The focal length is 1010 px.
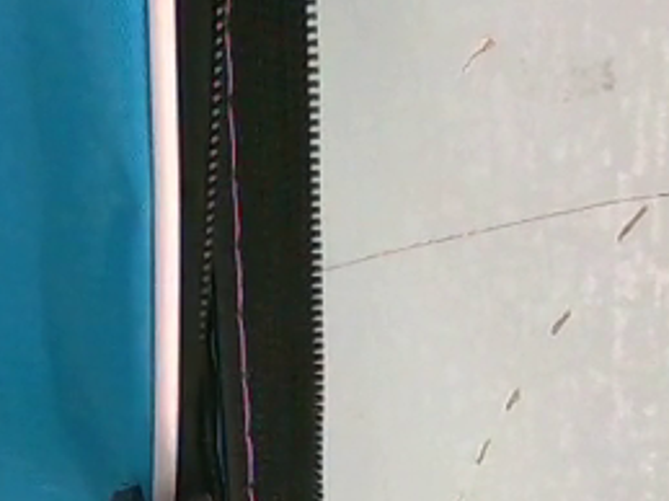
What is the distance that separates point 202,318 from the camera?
158 mm

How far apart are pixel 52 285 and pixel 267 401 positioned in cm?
4.0

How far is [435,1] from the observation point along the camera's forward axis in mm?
158

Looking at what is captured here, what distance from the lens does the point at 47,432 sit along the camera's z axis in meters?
0.161

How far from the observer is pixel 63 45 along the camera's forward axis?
14.4cm

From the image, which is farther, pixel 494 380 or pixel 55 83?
pixel 494 380

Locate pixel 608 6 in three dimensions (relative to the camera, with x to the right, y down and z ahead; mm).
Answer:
(39, -35, 161)

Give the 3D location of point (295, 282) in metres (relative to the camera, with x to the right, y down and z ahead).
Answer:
(-0.006, 0.005, 0.161)

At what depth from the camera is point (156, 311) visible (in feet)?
0.504

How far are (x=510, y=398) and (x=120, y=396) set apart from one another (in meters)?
0.067

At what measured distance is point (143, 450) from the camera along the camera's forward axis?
16.2cm

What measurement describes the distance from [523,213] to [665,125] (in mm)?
24

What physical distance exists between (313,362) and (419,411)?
0.077 ft

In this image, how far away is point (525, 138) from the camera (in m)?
0.166

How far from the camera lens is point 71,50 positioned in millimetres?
144

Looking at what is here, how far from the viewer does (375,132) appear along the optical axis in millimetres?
163

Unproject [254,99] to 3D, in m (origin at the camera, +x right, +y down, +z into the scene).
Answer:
(-0.012, -0.022, 0.151)

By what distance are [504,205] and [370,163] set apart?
2.3 centimetres

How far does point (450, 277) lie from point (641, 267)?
0.031 metres
